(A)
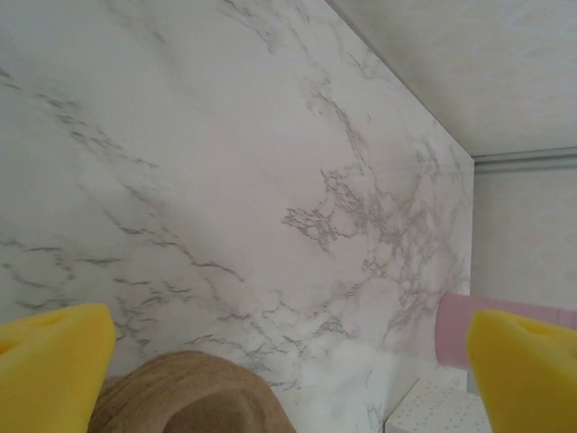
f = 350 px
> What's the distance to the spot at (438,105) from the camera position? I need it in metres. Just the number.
0.48
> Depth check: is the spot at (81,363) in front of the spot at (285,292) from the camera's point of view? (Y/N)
Y
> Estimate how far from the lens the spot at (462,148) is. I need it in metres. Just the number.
0.64
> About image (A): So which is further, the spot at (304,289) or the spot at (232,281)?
spot at (304,289)
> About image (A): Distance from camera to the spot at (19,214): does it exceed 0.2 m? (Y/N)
N
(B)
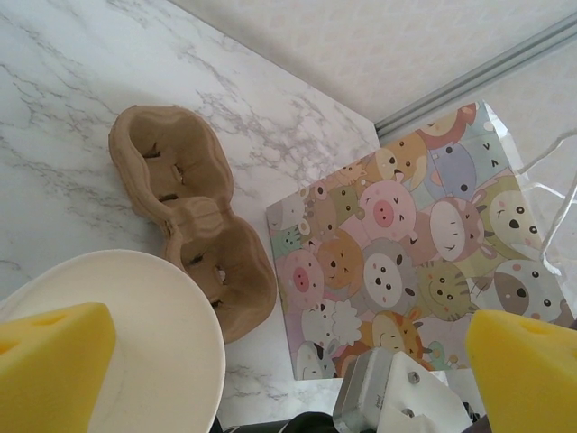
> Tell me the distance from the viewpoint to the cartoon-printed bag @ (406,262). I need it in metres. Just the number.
0.32
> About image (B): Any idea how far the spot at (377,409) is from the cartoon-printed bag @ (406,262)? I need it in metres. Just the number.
0.19
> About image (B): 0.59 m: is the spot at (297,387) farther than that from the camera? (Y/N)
N
